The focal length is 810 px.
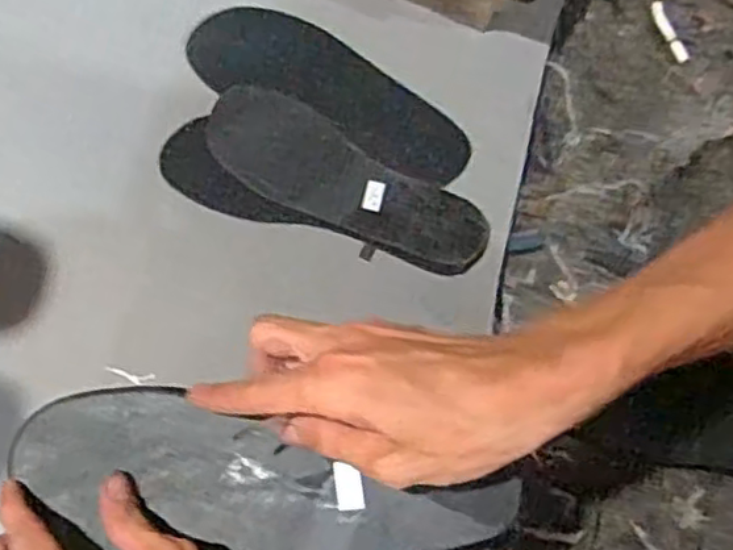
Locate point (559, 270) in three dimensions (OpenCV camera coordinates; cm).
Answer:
(14.1, -0.2, 63.1)

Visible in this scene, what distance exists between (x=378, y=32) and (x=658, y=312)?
391 millimetres

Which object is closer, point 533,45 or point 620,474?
point 620,474

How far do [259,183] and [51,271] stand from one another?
0.168m

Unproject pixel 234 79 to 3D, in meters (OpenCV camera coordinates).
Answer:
(-0.105, -0.154, 0.641)

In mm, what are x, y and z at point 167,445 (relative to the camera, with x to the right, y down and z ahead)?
(-106, 90, 416)

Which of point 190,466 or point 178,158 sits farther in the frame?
point 178,158

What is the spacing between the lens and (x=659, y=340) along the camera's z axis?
1.203 ft

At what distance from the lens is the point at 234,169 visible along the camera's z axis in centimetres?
61.3

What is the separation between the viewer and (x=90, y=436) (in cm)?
41.1

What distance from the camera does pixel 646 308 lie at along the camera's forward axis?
370mm

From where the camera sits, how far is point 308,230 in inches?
23.64

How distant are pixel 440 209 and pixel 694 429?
0.231 m

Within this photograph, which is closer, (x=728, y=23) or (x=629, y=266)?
(x=629, y=266)

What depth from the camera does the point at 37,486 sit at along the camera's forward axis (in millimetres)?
401

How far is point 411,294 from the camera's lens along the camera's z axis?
608mm

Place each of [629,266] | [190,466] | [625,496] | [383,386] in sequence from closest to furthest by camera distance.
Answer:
[383,386] < [190,466] < [625,496] < [629,266]

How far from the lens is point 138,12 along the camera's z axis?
653mm

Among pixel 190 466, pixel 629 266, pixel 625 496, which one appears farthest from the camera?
pixel 629 266

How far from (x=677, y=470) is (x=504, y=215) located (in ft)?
0.705

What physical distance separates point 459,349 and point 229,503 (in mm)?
146

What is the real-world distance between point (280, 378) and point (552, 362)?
0.122m

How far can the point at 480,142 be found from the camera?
654mm
